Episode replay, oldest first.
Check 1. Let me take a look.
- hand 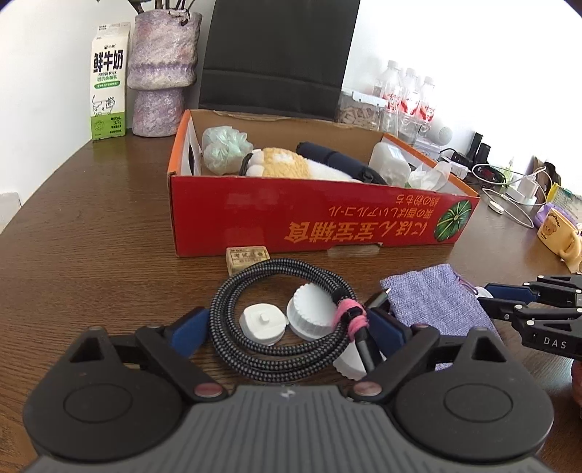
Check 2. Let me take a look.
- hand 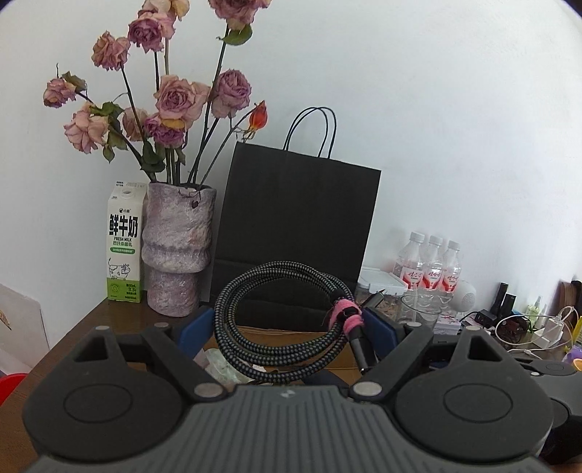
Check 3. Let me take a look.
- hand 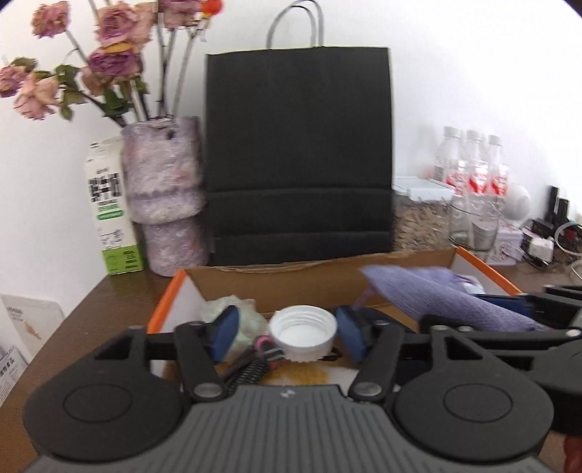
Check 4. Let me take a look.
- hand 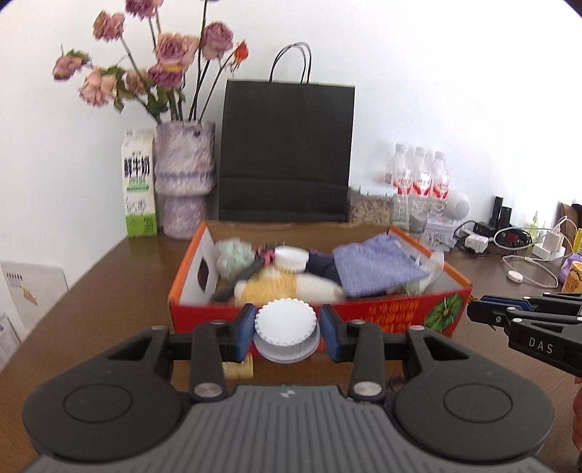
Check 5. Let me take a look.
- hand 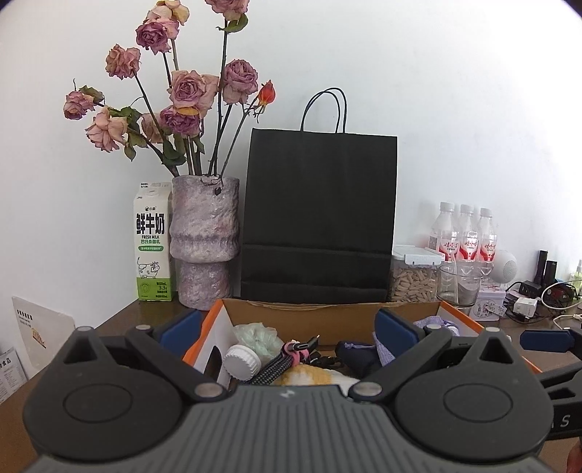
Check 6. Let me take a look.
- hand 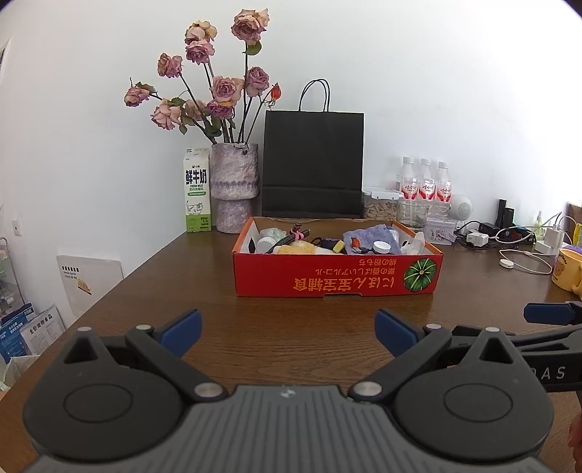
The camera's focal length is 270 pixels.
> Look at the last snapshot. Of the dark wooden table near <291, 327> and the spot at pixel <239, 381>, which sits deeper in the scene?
the dark wooden table near <291, 327>
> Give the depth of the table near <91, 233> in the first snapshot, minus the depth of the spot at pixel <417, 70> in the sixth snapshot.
-44.6 cm
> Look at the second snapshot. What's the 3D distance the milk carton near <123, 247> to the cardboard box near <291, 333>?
~34.0 cm
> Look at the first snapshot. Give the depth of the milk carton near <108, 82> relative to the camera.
~34.6 cm
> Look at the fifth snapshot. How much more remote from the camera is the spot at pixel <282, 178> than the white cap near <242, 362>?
~18.2 cm
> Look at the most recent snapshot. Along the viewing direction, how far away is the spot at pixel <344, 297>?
~40.3 cm
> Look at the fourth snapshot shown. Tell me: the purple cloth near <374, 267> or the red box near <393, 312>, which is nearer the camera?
the red box
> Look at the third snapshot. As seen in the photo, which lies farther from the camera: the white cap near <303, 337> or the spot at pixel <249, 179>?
the spot at pixel <249, 179>
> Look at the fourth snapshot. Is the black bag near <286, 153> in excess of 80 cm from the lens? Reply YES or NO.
NO
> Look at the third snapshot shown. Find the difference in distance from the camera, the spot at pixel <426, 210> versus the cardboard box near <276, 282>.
~8.3 cm
